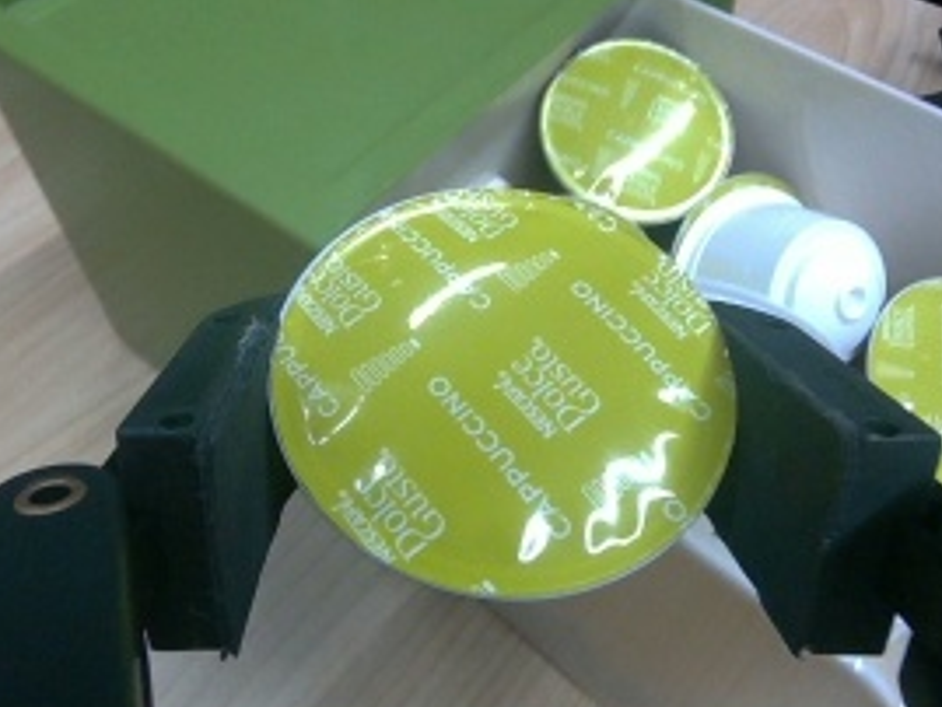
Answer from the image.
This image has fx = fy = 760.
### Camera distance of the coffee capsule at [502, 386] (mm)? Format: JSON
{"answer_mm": 77}

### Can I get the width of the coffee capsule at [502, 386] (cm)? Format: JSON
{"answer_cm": 5.0}

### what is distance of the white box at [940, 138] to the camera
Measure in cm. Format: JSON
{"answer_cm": 18.1}

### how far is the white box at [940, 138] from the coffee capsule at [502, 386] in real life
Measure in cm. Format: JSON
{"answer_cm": 16.5}

